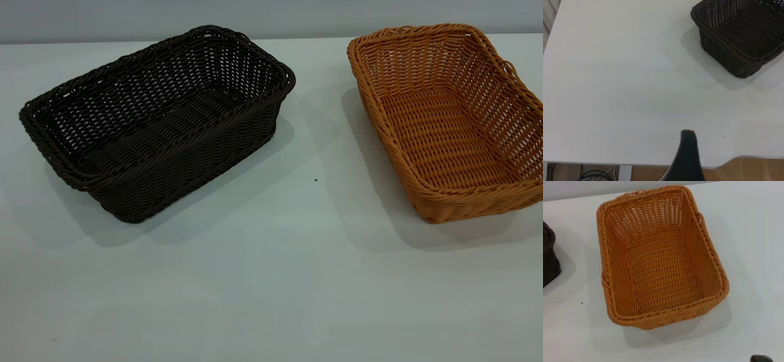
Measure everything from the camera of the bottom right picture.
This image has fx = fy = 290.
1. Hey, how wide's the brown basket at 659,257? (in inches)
7.5 inches
